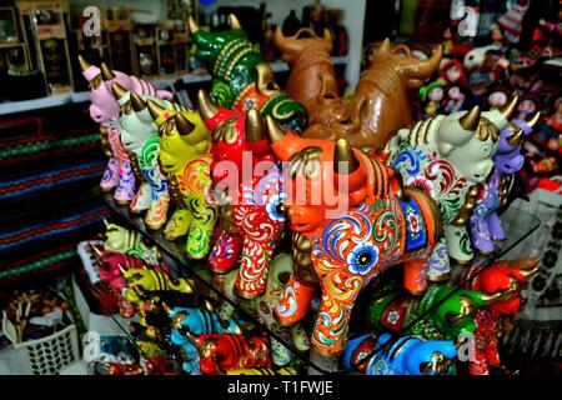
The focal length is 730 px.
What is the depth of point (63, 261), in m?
1.130
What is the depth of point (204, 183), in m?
0.730
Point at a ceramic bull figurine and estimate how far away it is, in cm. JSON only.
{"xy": [347, 230], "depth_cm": 60.5}
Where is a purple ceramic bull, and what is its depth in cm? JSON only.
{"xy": [109, 124], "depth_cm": 83.6}
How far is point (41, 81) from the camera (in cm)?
100.2
